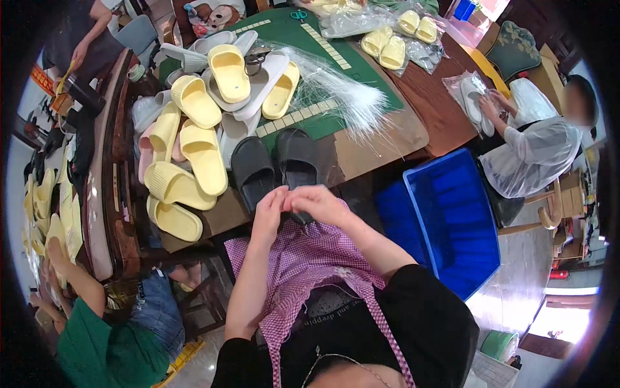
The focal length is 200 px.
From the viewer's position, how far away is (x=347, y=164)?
0.565 metres

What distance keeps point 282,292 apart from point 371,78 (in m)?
0.762

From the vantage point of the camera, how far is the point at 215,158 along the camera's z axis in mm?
493

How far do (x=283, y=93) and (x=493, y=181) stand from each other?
95.9cm

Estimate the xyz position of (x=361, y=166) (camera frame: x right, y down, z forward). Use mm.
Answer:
(152, -78, 567)

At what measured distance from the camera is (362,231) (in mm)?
369

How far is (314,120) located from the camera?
0.578 metres

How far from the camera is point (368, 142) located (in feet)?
1.881

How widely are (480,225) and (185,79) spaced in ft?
4.546

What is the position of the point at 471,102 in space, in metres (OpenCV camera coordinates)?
(0.776, -0.434, 0.637)

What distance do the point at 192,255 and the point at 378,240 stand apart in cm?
105.0

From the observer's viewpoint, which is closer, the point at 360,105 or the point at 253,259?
the point at 253,259

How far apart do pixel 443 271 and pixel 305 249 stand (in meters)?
0.934

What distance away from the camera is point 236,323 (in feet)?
1.019

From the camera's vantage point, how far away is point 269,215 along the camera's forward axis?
1.283ft

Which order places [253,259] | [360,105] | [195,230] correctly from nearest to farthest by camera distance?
[253,259] → [195,230] → [360,105]

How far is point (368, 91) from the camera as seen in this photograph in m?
0.586

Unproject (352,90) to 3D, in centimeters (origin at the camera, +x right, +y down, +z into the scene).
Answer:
(14.2, -34.1, 58.7)

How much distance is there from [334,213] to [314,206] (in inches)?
1.55

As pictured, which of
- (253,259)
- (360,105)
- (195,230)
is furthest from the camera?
(360,105)

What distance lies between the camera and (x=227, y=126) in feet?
1.823
